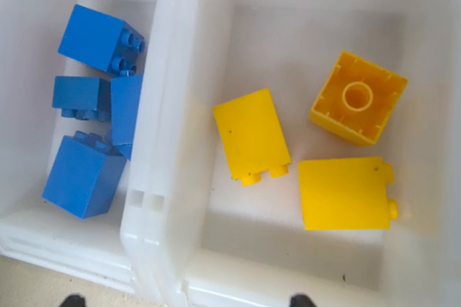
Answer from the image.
For a loop over y counting up from 0 in top-left-origin pixel coordinates, which is reached first, the yellow brick @ <346, 201> or the yellow lego @ <245, 117>?
The yellow lego.
Suppose the yellow lego @ <245, 117> and the small blue brick @ <103, 42> trade spots. Would the yellow lego @ <245, 117> then be the one farther right in the image?
No.
If this photo were printed as a transparency, would the small blue brick @ <103, 42> appear on the left or right when viewed face-down?
Right.
With pixel rows counted downward from the top edge, which has the smaller row number, the yellow lego @ <245, 117> or the yellow brick @ <346, 201>?
The yellow lego.
When adding a border on one side to centre the yellow brick @ <346, 201>, which side gets the border, right or left?
Right.
Which way does the yellow brick @ <346, 201> slide in the picture if it's pulled toward the yellow lego @ <245, 117>, left or right?
Left.
